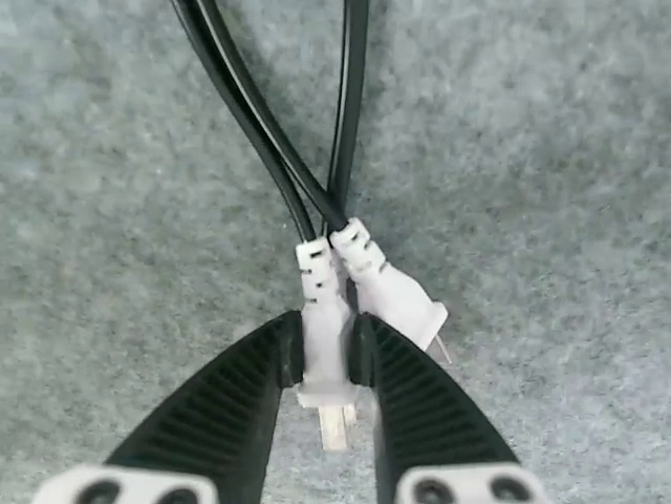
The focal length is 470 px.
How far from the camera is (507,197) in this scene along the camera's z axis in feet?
0.421

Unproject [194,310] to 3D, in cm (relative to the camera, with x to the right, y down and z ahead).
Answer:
(-4.7, 1.8, 14.7)

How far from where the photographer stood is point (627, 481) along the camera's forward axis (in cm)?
16.8

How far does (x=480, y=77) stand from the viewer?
116 millimetres

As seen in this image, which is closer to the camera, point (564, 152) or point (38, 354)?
point (564, 152)

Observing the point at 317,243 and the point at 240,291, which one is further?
the point at 240,291

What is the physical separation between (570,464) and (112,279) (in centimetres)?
16.5

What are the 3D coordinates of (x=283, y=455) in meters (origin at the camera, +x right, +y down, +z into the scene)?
(-0.022, 0.073, 0.171)

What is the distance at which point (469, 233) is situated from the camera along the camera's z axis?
0.436ft

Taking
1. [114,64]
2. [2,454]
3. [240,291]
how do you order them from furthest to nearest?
[2,454], [240,291], [114,64]

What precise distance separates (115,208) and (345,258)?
0.068 m

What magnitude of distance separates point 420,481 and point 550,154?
88 mm

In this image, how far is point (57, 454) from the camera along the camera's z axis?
0.175m

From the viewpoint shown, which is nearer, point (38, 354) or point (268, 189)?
point (268, 189)

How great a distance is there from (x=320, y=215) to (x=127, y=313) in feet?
0.229

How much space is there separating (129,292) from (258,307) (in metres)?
0.040

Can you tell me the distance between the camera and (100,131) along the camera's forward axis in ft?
0.412

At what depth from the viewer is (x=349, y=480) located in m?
0.174

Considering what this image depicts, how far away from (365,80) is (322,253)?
0.044m

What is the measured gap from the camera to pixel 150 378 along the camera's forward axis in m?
0.158

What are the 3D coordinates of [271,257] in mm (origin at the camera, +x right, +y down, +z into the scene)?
(-22, 2, 139)

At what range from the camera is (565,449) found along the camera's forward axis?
163mm

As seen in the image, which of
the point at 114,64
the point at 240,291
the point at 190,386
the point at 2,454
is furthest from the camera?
the point at 2,454
